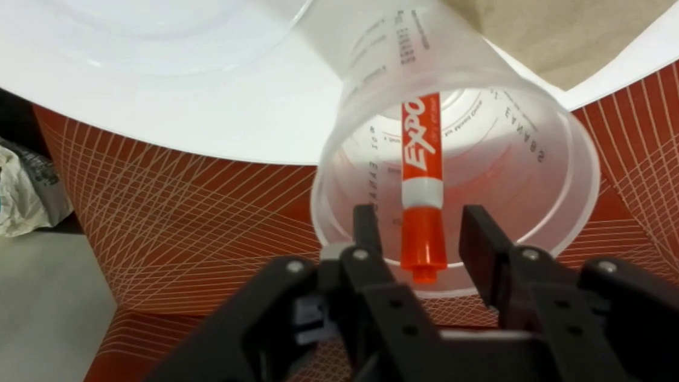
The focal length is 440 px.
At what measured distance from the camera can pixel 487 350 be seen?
9.2 cm

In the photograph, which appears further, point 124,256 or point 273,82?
point 124,256

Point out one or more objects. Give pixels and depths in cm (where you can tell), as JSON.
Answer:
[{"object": "red marker", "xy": [422, 165], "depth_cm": 18.0}, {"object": "clear cup", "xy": [526, 165]}]

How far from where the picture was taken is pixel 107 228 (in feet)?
2.20

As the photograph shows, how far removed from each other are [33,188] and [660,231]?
128.2 cm

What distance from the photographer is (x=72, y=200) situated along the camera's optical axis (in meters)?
0.66

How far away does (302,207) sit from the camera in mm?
641

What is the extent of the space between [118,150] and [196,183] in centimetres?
10.5

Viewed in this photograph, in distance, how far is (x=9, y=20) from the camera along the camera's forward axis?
0.21 metres

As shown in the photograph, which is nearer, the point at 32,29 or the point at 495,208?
the point at 495,208

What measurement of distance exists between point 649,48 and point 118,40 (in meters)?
0.27

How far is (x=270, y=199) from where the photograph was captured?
0.63m

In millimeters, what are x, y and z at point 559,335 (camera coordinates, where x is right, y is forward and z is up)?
(43, 88, -28)

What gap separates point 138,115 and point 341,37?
123 millimetres

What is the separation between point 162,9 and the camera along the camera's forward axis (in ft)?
0.69

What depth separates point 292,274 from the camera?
116 millimetres

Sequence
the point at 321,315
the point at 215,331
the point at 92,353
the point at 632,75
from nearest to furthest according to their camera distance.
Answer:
the point at 215,331 < the point at 321,315 < the point at 632,75 < the point at 92,353

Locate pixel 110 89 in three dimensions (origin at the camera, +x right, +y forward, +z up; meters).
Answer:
(-0.125, 0.239, 0.055)
